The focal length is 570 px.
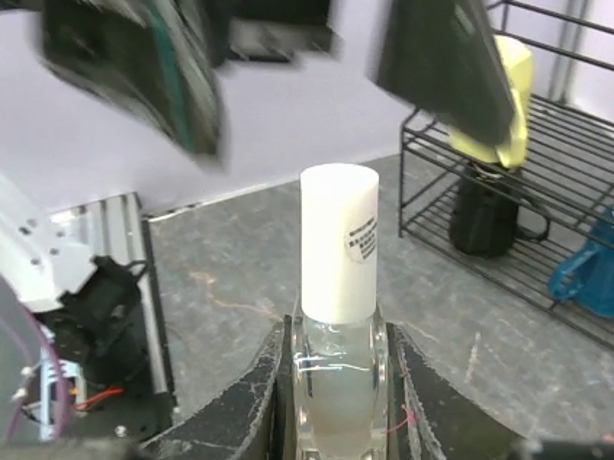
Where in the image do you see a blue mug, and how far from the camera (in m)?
(603, 274), 0.568 m

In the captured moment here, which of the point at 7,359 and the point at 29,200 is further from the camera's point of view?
the point at 7,359

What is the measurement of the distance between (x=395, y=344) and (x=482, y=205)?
0.538 m

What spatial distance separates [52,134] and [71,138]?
0.90 inches

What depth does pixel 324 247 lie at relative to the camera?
112 millimetres

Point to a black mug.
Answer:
[486,216]

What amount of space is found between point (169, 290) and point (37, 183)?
261mm

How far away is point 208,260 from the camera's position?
29.59 inches

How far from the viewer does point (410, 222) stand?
0.749 m

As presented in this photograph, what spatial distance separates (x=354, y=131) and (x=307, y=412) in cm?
79.7

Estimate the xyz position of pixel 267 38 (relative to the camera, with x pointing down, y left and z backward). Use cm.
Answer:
(-6.8, 1.4, -20.8)

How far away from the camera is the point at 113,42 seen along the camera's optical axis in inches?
6.27

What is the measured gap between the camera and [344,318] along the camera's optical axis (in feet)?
0.387

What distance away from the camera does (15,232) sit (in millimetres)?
478

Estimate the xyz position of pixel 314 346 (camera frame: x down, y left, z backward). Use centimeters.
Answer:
(2.5, -0.2, -12.0)

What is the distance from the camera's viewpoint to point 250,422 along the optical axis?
85 mm

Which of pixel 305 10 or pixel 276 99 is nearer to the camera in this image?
pixel 305 10

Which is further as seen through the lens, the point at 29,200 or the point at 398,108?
the point at 398,108

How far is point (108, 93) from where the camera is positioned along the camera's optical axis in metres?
0.165

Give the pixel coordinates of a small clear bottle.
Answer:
(338, 383)
